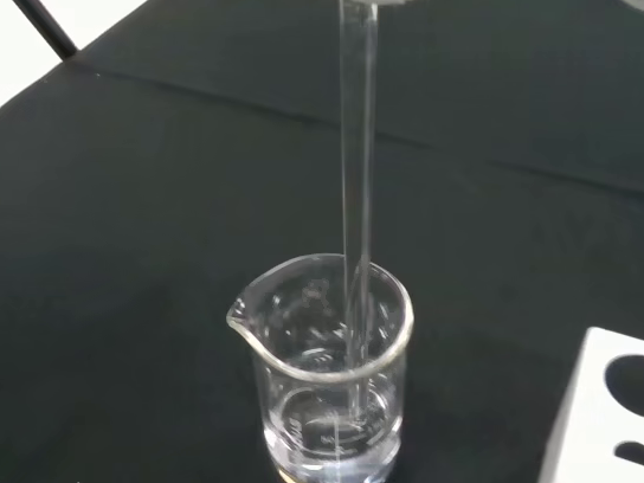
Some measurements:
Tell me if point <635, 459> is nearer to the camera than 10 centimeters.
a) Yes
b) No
b
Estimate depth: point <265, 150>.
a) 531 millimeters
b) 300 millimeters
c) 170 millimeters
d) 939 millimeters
a
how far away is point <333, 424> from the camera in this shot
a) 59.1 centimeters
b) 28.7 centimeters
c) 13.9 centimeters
b
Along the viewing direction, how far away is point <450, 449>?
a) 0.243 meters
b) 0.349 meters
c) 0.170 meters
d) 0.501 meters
b
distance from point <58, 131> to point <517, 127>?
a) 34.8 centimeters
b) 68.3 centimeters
a
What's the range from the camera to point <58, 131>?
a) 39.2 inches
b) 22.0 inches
b
